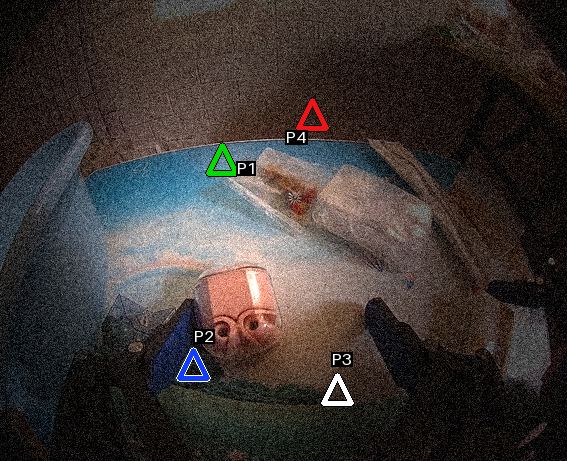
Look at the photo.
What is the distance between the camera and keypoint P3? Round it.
9 cm.
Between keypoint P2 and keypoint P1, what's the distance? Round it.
18 cm.
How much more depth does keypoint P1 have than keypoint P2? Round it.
10 cm.
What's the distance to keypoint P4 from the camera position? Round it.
52 cm.
